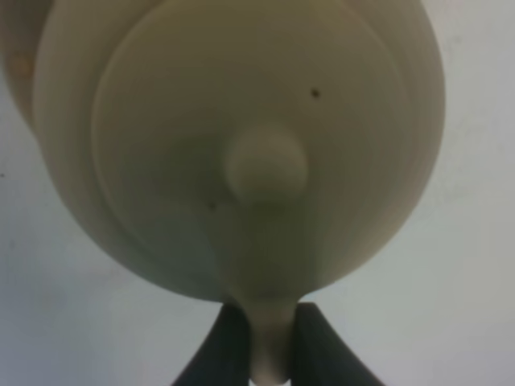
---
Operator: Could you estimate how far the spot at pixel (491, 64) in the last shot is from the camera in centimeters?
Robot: Around 16.5 centimetres
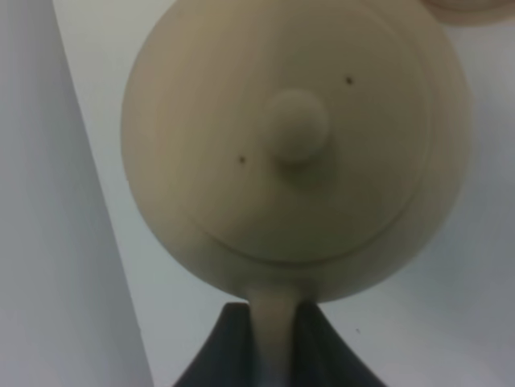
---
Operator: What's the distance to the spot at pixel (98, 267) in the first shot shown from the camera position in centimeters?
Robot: Around 18.1 centimetres
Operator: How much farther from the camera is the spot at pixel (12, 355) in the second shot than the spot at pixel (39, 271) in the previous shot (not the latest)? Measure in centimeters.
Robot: 11.2 centimetres
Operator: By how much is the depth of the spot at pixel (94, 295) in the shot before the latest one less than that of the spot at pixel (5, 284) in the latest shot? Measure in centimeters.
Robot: 9.4 centimetres
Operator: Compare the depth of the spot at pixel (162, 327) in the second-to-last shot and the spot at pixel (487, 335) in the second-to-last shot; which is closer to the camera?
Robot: The spot at pixel (162, 327) in the second-to-last shot
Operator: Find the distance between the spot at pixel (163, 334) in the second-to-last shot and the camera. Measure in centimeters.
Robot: Around 20.4 centimetres
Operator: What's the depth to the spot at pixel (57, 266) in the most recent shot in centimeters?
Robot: Around 30.3 centimetres
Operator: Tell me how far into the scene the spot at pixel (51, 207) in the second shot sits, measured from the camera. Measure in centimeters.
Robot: Around 30.1 centimetres
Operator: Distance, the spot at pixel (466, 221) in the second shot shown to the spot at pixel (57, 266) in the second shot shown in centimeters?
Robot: Around 23.5 centimetres
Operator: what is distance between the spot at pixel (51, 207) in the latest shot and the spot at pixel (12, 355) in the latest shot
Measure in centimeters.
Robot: Around 8.9 centimetres
